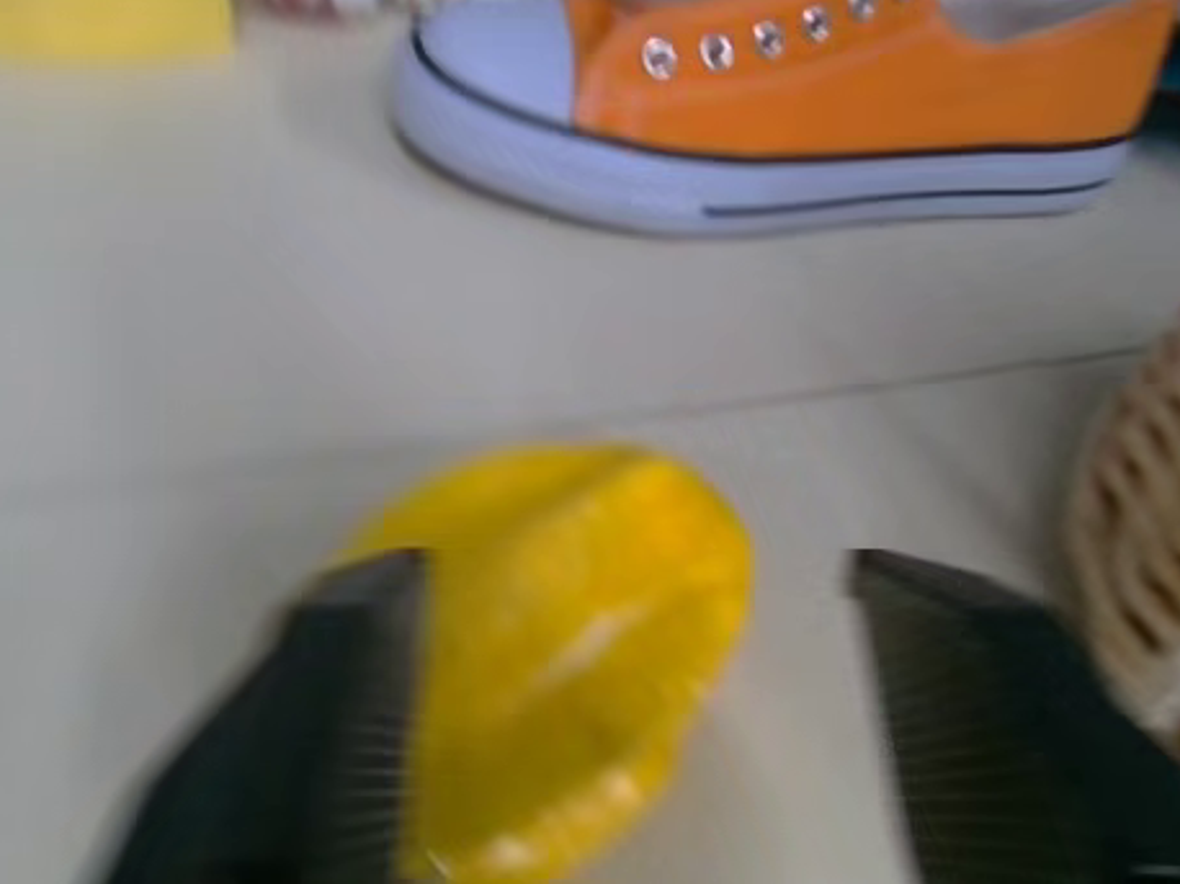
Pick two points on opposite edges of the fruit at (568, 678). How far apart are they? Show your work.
True size: about 6.9 cm
Edge pixels: (522, 450), (603, 852)
Size in the image = sqrt((603 - 522)^2 + (852 - 450)^2) = 410 px
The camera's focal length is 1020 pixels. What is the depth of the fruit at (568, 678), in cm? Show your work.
Depth = focal length * true size / size in the image = 1020 * 6.9 / 410 = 17.2 cm
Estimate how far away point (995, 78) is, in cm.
34.2
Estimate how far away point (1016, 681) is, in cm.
7.3
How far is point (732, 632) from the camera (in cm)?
17.6
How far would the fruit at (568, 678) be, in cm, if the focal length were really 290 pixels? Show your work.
Depth = focal length * true size / size in the image = 290 * 6.9 / 410 = 4.9 cm
